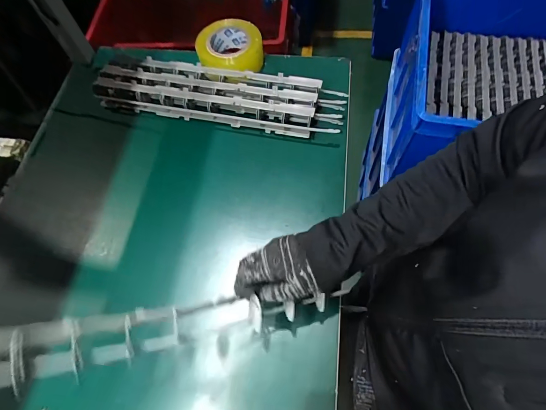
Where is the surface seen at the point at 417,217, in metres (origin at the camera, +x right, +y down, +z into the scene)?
(0.164, 0.014, 0.370)

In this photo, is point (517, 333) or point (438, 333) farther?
point (438, 333)

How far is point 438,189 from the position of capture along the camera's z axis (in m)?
0.356

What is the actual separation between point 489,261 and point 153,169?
545mm

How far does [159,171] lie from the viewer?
60.9cm

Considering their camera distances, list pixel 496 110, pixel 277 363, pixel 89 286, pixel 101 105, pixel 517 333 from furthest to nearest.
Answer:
pixel 496 110 → pixel 101 105 → pixel 89 286 → pixel 277 363 → pixel 517 333

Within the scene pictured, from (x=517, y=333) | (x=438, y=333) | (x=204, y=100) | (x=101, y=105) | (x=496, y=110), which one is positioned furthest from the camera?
(x=496, y=110)

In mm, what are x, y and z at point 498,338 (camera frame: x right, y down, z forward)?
(142, 84, 206)

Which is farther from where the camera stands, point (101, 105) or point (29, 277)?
point (101, 105)

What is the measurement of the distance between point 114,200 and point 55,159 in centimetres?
15.4

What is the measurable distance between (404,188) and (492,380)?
0.710 ft

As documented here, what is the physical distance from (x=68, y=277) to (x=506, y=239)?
0.575 meters

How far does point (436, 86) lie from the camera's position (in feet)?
2.853

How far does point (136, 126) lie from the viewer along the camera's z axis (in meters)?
0.637

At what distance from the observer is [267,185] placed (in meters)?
0.592

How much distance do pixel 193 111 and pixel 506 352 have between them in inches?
22.17

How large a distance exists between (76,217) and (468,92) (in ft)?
3.078

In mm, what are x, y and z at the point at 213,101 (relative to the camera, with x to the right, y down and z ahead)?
(-107, -186, 590)

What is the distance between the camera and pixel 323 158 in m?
0.590

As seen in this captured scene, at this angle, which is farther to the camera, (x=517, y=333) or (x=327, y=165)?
(x=327, y=165)

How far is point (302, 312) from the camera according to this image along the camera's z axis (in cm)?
47.0

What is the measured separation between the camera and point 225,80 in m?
0.622

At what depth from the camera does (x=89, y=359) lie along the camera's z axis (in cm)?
32.7
